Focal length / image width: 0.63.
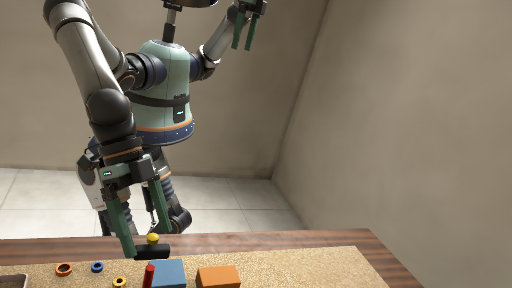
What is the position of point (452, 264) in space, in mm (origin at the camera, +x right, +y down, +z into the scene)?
(871, 534, 1444)

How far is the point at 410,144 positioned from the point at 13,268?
1682 mm

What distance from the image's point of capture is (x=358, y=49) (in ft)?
6.950

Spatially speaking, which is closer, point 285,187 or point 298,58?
point 298,58

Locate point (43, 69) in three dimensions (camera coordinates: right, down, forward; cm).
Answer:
(-132.0, -46.3, 202.3)

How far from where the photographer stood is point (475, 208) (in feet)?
4.514

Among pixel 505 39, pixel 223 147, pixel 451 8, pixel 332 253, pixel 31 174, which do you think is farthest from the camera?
pixel 223 147

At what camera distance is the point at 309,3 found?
2.417 m

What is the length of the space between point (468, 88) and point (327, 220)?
120.7cm

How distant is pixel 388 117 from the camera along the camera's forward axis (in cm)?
184.4

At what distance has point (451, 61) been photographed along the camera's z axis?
60.23 inches

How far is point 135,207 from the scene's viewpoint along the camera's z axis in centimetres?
219.4

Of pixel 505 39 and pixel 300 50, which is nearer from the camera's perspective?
pixel 505 39

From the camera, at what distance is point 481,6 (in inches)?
56.12

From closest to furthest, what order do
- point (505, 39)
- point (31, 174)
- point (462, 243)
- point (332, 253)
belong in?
point (332, 253) → point (505, 39) → point (462, 243) → point (31, 174)

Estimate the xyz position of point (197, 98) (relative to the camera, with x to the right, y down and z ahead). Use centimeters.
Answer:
(-44.0, -34.3, 245.1)

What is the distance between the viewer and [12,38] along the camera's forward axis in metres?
1.899

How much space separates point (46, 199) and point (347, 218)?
1.900 metres

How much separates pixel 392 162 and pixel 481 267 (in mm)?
634

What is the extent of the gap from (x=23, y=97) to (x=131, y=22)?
32.60 inches

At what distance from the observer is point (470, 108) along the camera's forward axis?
1.431 m

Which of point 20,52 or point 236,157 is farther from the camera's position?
point 236,157

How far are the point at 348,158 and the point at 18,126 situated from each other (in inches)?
84.91
